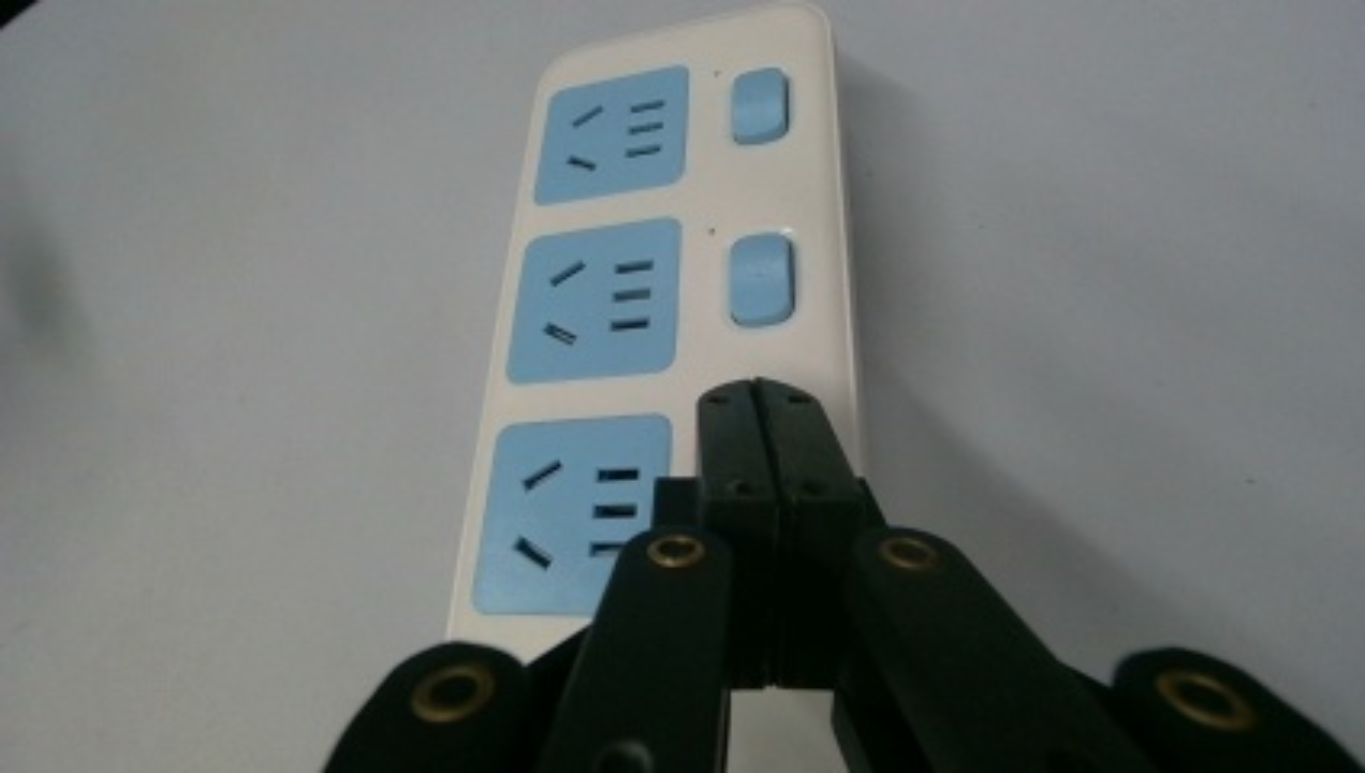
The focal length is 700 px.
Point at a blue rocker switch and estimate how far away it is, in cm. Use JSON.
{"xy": [761, 278], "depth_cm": 12.6}
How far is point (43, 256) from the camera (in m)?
0.26
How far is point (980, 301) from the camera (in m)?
0.14
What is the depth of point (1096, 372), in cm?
13.2
